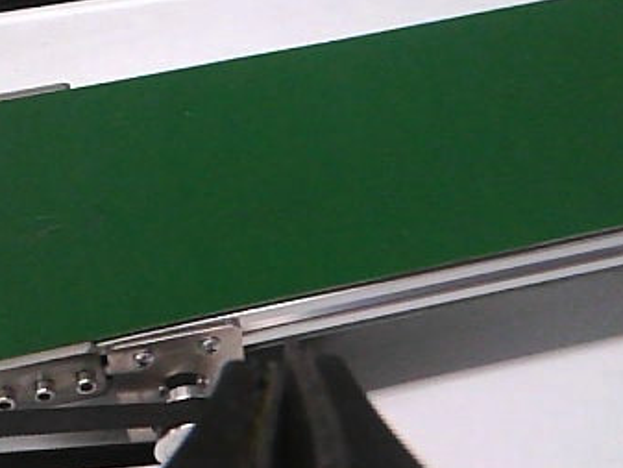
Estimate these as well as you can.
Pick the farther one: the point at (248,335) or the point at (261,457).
the point at (248,335)
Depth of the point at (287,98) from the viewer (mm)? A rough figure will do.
411 mm
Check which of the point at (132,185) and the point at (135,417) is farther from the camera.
the point at (132,185)
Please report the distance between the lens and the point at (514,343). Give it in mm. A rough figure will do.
399 mm
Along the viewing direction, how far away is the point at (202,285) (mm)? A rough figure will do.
339 mm
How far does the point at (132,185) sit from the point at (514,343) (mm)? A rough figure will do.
178 mm
